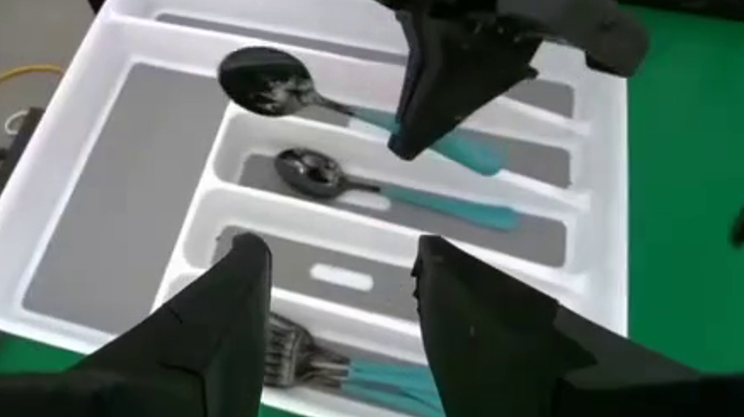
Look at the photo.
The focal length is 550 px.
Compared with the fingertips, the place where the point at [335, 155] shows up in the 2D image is higher.
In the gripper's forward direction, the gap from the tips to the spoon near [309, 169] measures 27.1cm.
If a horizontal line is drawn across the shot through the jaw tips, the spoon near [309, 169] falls above it.
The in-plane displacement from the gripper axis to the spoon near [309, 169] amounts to 0.2cm to the left and 7.5cm down.
